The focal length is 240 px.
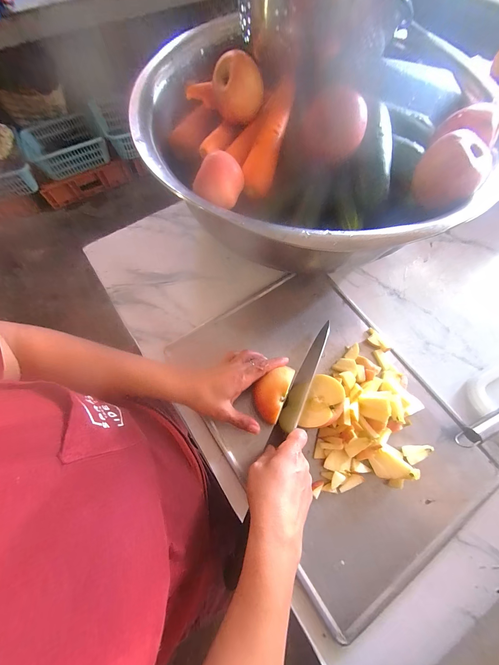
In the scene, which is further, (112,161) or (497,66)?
(112,161)

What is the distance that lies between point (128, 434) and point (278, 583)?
0.202 metres

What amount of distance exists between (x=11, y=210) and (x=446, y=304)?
76.27 inches

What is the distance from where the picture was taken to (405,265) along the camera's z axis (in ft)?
1.573

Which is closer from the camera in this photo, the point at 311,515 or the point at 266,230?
the point at 266,230

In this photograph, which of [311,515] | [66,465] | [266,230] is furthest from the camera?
[311,515]

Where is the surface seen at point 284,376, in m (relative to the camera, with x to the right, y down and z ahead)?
(0.047, 0.062, 0.330)

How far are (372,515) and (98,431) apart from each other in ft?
1.203

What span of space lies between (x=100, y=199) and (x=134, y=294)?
4.741ft

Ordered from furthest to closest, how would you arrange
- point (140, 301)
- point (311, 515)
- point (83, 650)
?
point (140, 301)
point (311, 515)
point (83, 650)

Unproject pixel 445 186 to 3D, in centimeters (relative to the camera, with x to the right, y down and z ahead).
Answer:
(25.6, -18.8, 33.0)

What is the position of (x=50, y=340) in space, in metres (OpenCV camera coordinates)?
(-0.241, 0.010, 0.293)

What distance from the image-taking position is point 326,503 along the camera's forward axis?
1.082ft

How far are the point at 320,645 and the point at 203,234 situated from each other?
25.58 inches

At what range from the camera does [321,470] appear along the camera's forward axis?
0.346 m

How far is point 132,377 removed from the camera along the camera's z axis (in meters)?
0.309

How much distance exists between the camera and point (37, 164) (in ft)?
4.162

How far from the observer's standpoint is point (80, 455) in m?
0.187

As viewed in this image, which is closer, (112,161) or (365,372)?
(365,372)

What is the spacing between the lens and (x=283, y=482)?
0.828ft

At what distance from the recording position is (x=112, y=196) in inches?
59.92

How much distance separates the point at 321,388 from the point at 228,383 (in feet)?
0.447

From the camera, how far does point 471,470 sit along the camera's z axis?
34.3 centimetres
